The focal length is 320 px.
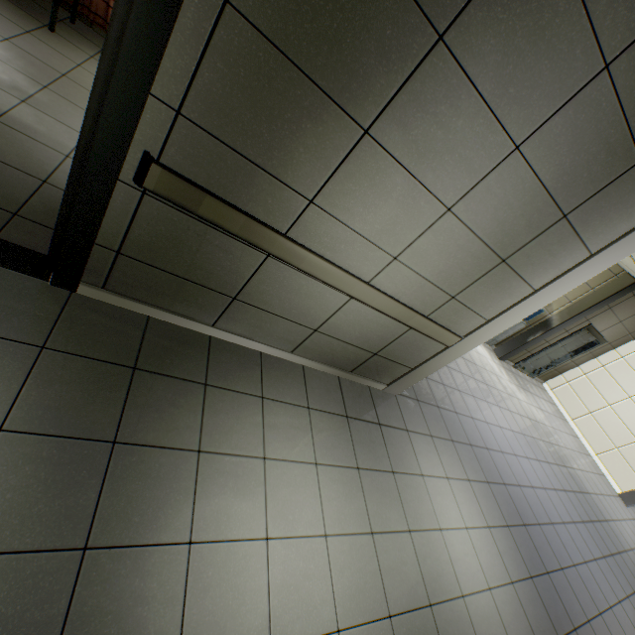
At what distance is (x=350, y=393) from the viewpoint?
351 cm

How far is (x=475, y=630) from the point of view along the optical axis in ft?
8.77

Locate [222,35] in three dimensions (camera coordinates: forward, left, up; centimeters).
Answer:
(135, 40, 120)

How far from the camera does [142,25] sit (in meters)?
1.27

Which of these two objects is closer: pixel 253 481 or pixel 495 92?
pixel 495 92

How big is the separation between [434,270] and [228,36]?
77.5 inches

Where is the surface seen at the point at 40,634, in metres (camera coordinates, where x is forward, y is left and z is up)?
(1.27, 1.11, -1.27)

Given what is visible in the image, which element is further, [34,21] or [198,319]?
[34,21]

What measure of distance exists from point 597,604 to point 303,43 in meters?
6.89

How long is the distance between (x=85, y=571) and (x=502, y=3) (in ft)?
10.4

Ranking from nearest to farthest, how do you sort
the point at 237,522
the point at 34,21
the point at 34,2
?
the point at 237,522 < the point at 34,21 < the point at 34,2

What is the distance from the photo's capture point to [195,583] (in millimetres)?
1679

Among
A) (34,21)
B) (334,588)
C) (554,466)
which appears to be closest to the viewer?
(334,588)

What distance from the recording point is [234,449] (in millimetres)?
2258

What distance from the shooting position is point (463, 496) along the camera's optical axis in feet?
12.2

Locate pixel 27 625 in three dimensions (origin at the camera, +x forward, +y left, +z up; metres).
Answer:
(1.27, 1.16, -1.23)

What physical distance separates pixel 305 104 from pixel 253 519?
2441mm

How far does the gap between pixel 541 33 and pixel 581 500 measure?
26.0 ft

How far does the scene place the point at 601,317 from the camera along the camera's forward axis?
25.7 ft

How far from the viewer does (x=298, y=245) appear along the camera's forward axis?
2.14m

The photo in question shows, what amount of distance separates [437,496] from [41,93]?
229 inches

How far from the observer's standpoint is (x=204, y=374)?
247 centimetres

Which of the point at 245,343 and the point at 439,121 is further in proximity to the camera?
the point at 245,343
